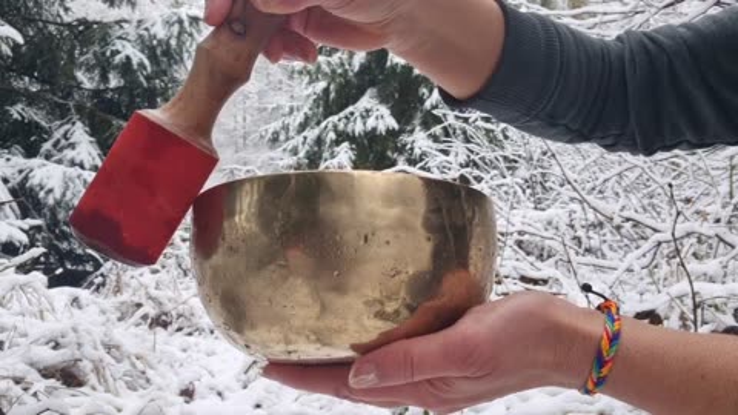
Let me know the depth of the bowl rim located at (345, 172).
Answer: Approximately 66.5 cm.
How far is the colorful braided bracelet located at (605, 343) from where the picture was taken?
Answer: Approximately 76.2 cm.
What's the distance to the brass singing bowl located at (339, 260) from the camera position?
Answer: Approximately 65.8 cm.
